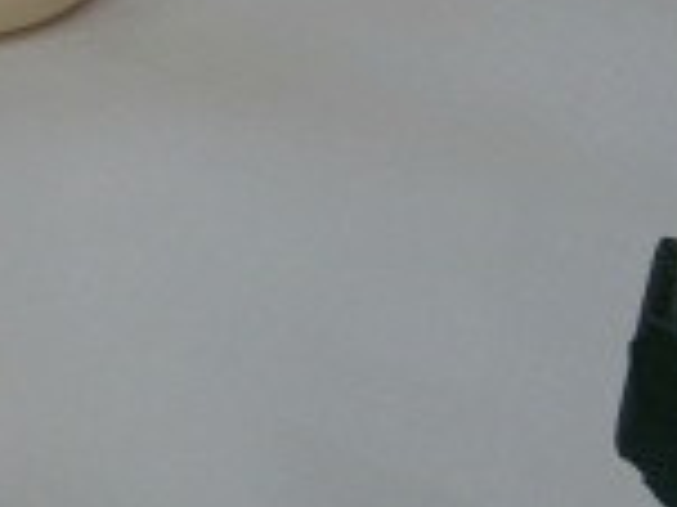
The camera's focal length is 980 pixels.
How far does the camera sit from the point at 558,145 in cm?
29.1 cm
How far does the camera sit from the point at 423,437 in cm?
20.9 cm
How far does the camera sit from the point at 15,136 in cm?
28.3 cm
How far does the camera sit from the point at 441,204 in cm?
26.9 cm
How far does the camera sit from the point at 360,78 in cm?
31.7 cm
How far does the camera sit from the point at 504,311 in cm?
23.9 cm
